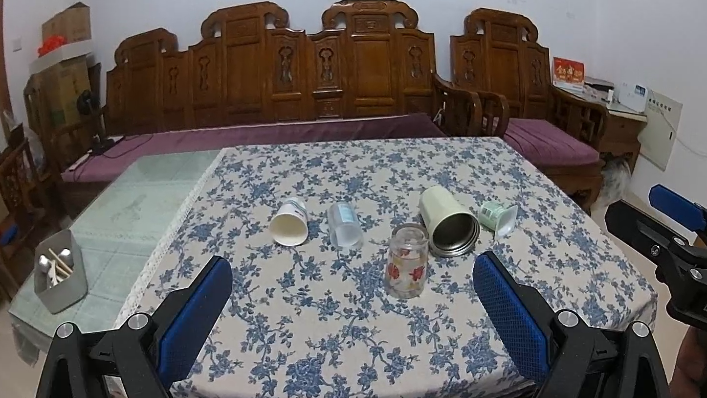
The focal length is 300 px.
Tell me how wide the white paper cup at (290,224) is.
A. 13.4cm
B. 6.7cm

B. 6.7cm

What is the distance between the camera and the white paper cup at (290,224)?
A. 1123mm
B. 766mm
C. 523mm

C. 523mm

